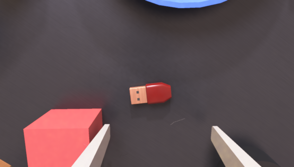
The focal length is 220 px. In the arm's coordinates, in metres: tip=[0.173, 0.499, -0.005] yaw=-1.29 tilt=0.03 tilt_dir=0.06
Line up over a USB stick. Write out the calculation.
USB stick: at (150, 93)
Where the gripper would land: (159, 122)
Error right in the picture ≈ -0.007 m
Error up in the picture ≈ 0.025 m
Picture right, in the arm's axes = (cos(yaw), sin(yaw)) = (cos(-1.29), sin(-1.29)) = (0.277, -0.961)
Picture up, in the arm's axes = (-sin(yaw), cos(yaw)) = (0.961, 0.277)
Move = error right × picture right + error up × picture up = -0.007 × (0.277, -0.961) + 0.025 × (0.961, 0.277) = (0.022, 0.014) m
Target = tip + move = (0.173, 0.499) + (0.022, 0.014) = (0.195, 0.513) m
Distance to move = √(0.022² + 0.014²) = 0.026 m
Already lined up (within 0.02 m)? 0.026 ≥ 0.02, so no
